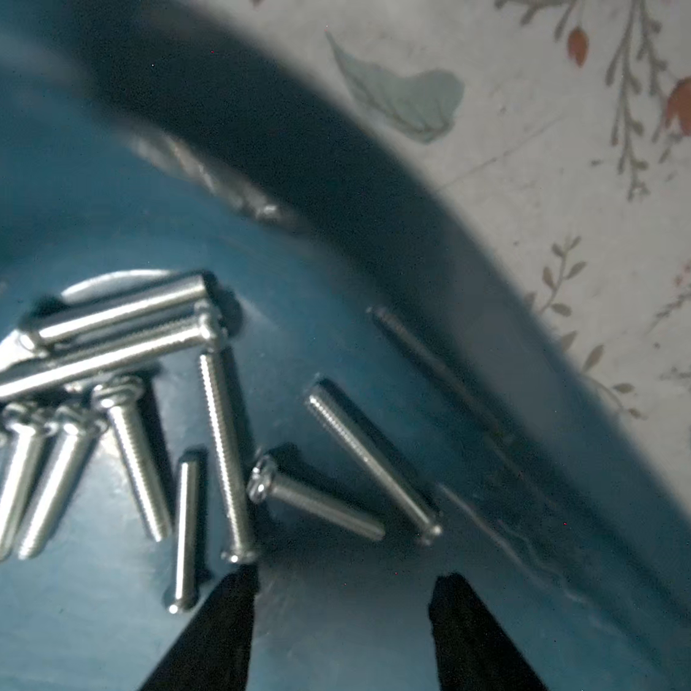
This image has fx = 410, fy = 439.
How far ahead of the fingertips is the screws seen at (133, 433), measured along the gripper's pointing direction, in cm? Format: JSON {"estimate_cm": 0.5}
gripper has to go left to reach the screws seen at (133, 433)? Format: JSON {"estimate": true}
